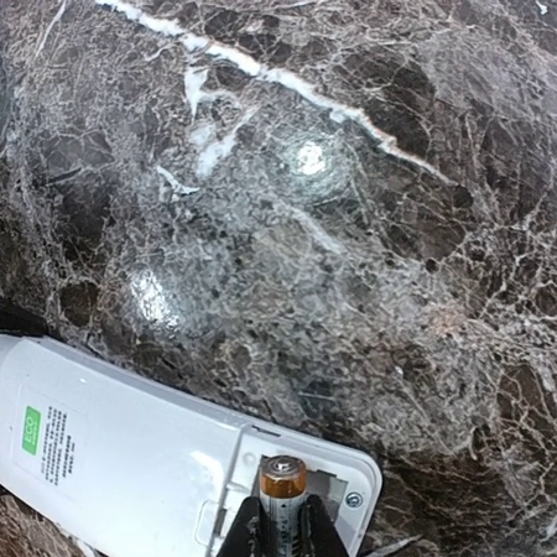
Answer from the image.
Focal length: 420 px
The TCP must translate sideways to align with the green sticker @ [32, 415], by 8 centimeters left.
For the fingertips to be even with the green sticker @ [32, 415], the arm must advance 2 centimeters.
Measured from the camera, the battery @ [282, 473] is 9 centimeters away.
